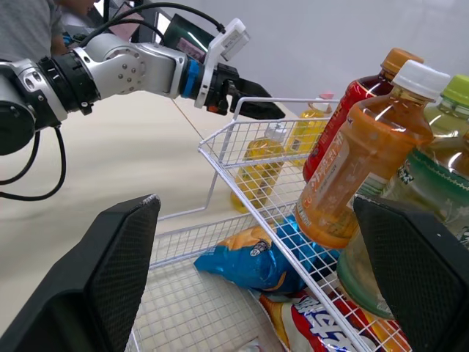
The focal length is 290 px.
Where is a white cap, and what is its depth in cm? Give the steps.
Position in the image: (415, 77)
Opposite edges: (399, 70), (443, 89)
Apparent size = √((443 − 399)² + (89 − 70)²) = 48 px
True size ≈ 2.8 cm
Depth = focal length × true size / apparent size = 290 × 2.8 / 48 = 16.9 cm
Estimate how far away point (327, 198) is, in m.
0.219
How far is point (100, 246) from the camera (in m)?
0.064
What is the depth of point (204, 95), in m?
0.354
